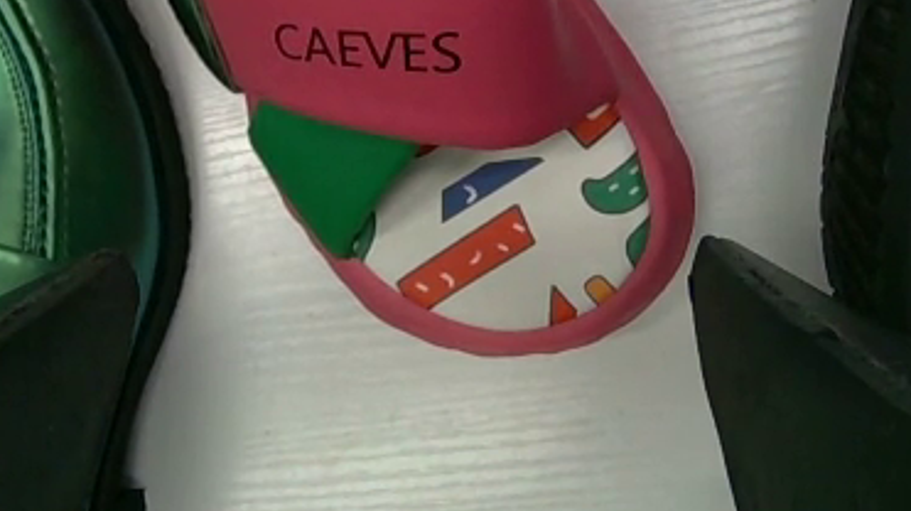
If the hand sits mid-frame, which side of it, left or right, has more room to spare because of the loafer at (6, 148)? right
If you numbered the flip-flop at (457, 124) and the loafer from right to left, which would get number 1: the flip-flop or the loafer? the flip-flop
